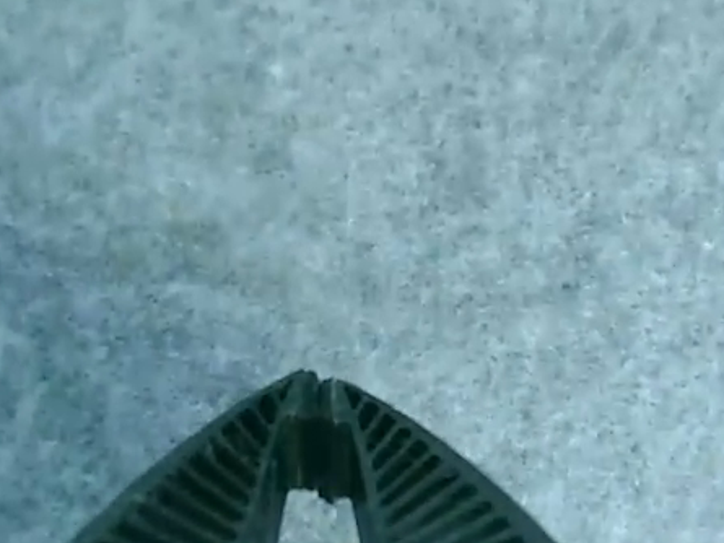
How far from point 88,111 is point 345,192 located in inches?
2.05

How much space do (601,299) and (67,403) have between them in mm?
106

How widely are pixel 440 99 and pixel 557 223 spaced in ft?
0.117

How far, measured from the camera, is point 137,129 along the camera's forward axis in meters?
0.144

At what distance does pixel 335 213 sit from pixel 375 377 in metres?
0.034

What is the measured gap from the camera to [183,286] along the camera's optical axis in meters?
0.141

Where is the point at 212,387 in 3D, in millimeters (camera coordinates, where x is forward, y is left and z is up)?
(139, 28, -22)

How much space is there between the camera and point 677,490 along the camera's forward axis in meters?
0.147

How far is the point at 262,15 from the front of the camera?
151 millimetres

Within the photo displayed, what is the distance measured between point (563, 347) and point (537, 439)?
0.019m

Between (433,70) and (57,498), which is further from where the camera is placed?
(433,70)

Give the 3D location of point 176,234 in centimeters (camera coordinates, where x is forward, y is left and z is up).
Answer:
(14.2, 3.6, 0.7)

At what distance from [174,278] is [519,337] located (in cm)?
6.9

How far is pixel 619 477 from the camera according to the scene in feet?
0.479

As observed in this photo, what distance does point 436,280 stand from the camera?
0.148m

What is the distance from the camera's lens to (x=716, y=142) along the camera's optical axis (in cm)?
15.9

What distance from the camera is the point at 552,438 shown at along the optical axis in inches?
5.73

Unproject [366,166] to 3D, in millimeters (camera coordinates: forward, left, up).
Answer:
(149, -1, 21)

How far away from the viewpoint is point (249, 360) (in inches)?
5.55
